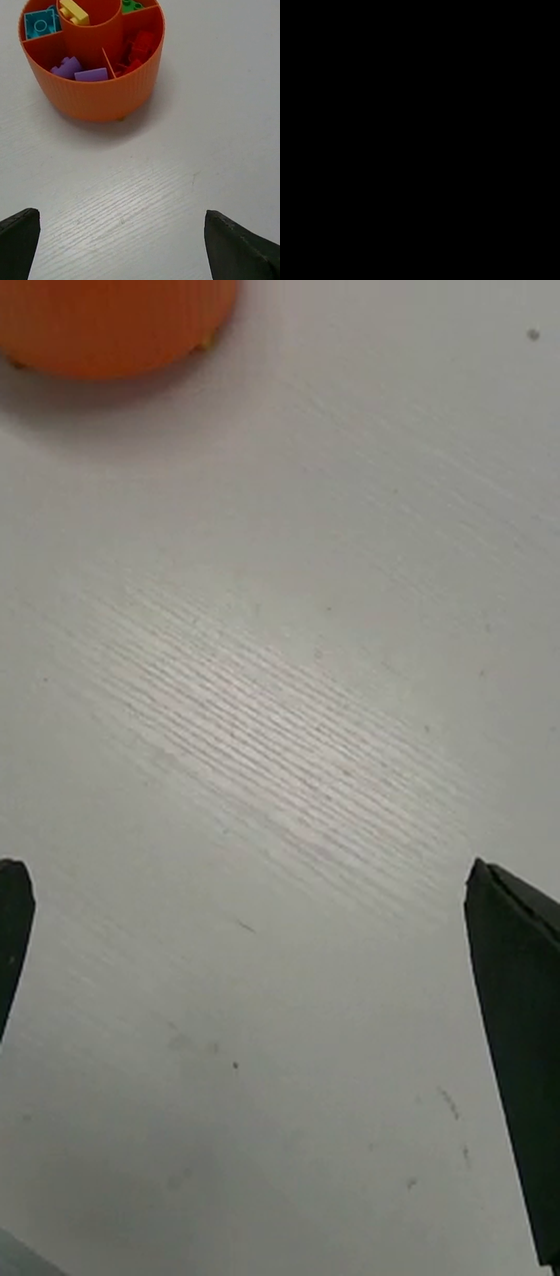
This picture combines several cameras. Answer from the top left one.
Of the cyan brick at 42,24 and the bowl at 94,94, the fingers are closer to the bowl.
Only counting the approach direction, the yellow brick at 75,11 is forward of the fingertip plane by 8.3 inches.
The lateral shift required before the jaws line up with the yellow brick at 75,11 is 1.9 inches to the left.
